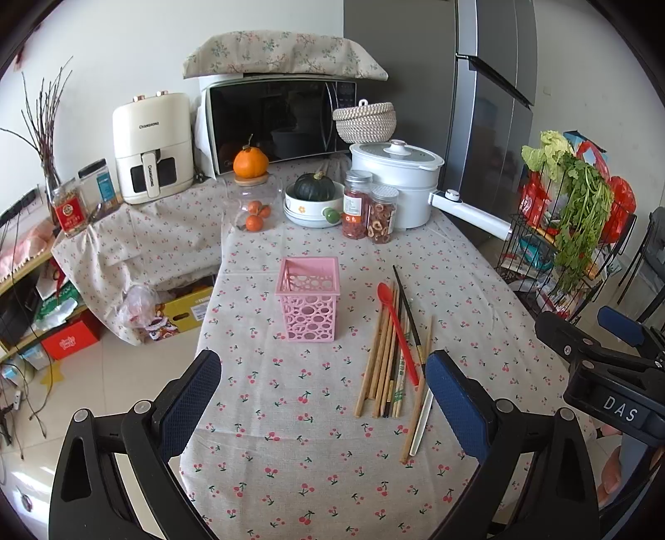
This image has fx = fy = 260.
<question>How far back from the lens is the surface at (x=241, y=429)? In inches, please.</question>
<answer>10.0 in</answer>
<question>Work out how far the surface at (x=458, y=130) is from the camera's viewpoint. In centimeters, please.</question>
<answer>60.2 cm</answer>
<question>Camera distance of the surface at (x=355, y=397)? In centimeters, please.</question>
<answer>29.5 cm</answer>
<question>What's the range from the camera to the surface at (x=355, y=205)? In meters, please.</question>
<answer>0.520 m</answer>
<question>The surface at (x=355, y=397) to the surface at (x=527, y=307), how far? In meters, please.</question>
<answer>0.564 m</answer>
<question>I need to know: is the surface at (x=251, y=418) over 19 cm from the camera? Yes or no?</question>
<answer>yes</answer>
